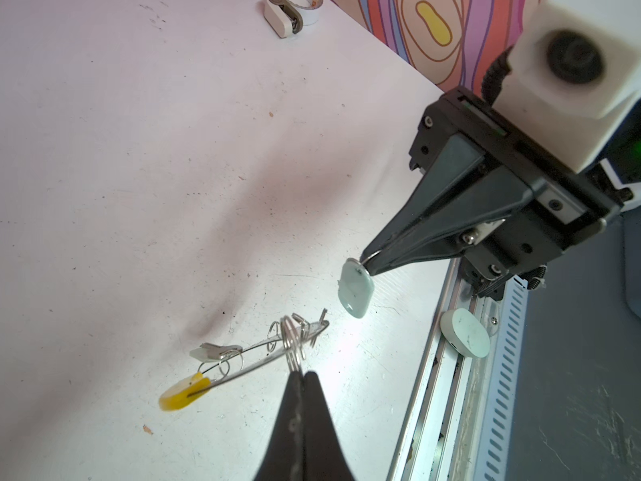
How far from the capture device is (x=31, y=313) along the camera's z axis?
0.21 m

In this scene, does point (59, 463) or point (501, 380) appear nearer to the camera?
point (59, 463)

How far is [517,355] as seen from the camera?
15.04 inches

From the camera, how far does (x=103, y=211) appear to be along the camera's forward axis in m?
0.25

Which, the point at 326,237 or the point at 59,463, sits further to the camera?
the point at 326,237

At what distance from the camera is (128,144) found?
28.5 cm

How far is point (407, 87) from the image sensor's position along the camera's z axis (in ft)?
1.67

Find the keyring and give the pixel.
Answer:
(269,354)

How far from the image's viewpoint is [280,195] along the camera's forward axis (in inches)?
13.17

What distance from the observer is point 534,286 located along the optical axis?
1.449 ft

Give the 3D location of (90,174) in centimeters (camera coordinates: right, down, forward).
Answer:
(-23.8, -6.4, 26.1)

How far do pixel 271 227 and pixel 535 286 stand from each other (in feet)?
1.37

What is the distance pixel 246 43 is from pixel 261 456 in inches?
19.40

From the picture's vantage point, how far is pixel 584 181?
13.7cm

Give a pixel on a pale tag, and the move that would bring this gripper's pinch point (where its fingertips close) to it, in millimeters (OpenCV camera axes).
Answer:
[214, 352], offset (-91, 47, 149)

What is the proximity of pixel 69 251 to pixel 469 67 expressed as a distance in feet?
2.35

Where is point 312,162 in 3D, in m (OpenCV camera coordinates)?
(-0.012, -0.100, 0.369)

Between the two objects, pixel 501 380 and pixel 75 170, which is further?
pixel 501 380

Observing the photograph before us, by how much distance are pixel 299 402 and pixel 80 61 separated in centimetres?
43.0
